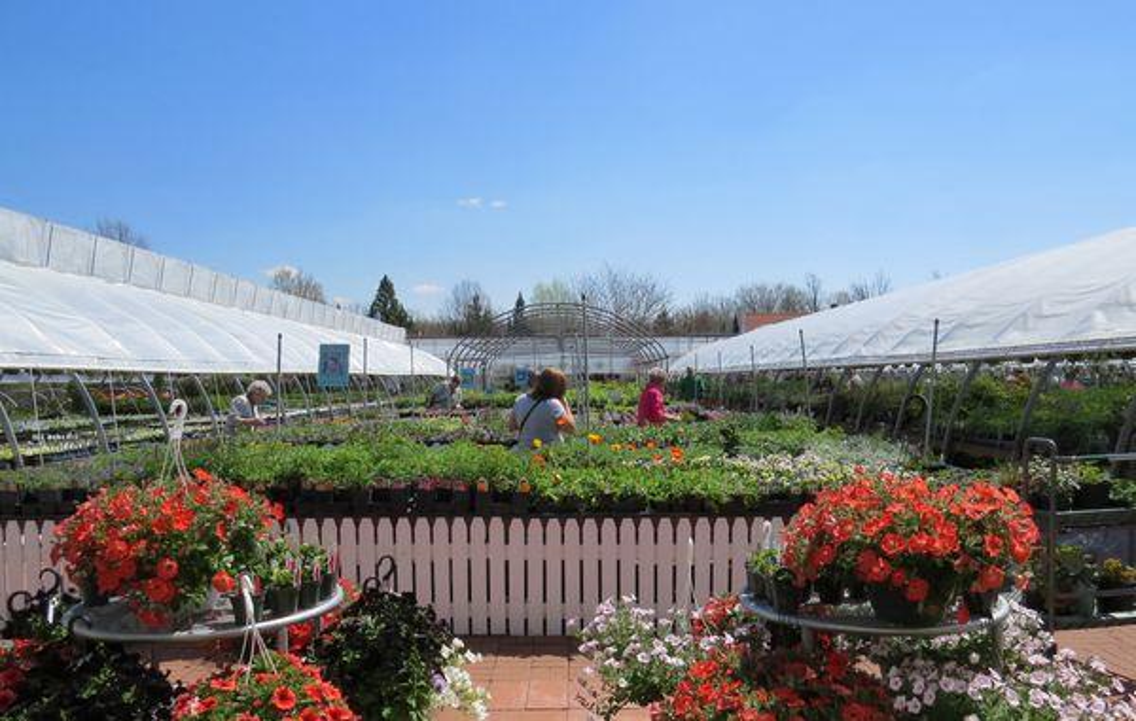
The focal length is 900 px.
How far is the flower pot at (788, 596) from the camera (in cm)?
312.3
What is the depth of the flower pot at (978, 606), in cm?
303.5
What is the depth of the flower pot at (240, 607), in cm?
309.4
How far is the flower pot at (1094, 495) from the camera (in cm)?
621.9
